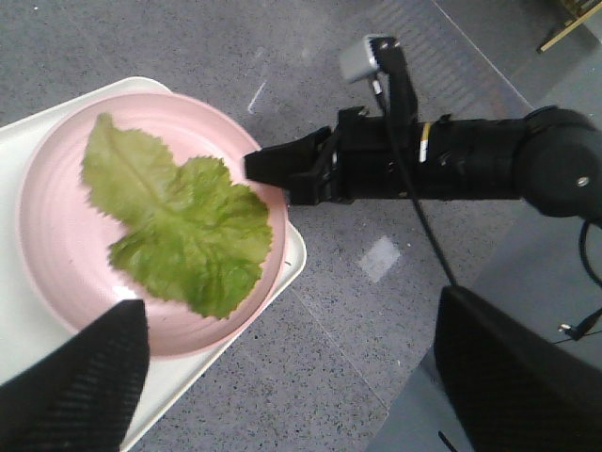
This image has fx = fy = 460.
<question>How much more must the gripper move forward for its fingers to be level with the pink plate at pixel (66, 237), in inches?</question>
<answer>8.9 inches.</answer>
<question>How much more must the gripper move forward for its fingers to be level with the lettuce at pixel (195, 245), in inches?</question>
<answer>9.0 inches.</answer>
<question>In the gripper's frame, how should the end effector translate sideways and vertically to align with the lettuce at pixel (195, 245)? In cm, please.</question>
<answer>Left 7.1 centimeters; down 9.1 centimeters.</answer>
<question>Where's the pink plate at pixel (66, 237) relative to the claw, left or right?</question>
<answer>Left.</answer>
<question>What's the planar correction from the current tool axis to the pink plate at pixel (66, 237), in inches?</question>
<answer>Left 6.6 inches; down 3.2 inches.</answer>
